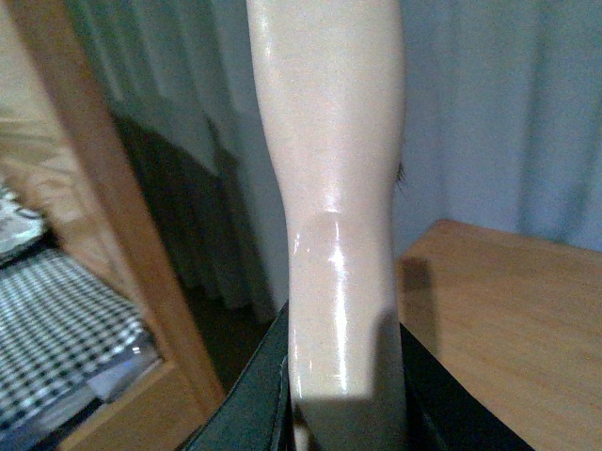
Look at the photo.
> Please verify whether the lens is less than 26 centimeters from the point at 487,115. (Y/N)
N
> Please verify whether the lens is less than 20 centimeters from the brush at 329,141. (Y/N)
Y
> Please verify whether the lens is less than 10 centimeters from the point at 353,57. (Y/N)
Y
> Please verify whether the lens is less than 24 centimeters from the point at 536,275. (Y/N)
N
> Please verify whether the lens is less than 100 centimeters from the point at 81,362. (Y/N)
Y
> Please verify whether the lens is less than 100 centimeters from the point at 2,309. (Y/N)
Y
